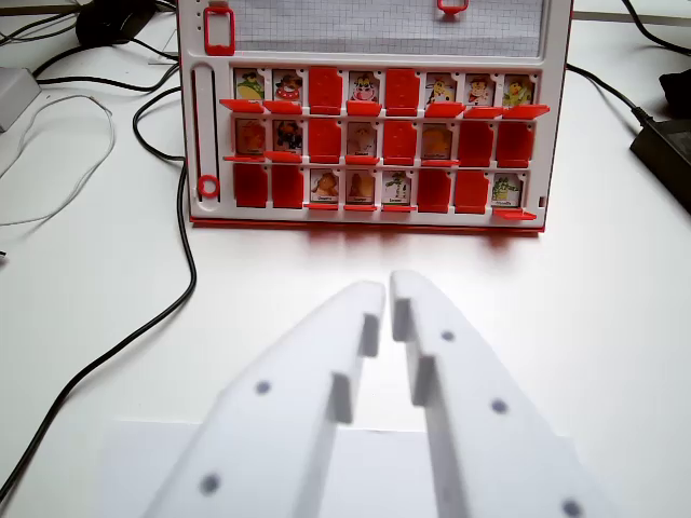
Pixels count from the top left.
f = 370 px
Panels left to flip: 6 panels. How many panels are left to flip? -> 6 panels.
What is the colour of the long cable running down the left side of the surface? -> Black.
Checking: how far is the black power adapter at 664,151 from my camera right now? -> Approximately 14.1in.
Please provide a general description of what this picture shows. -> The picture shows a pale gripper above a white surface, with a flip-panel game board bearing small character pictures and several cables lying nearby.
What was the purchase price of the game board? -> The photo cannot show that.
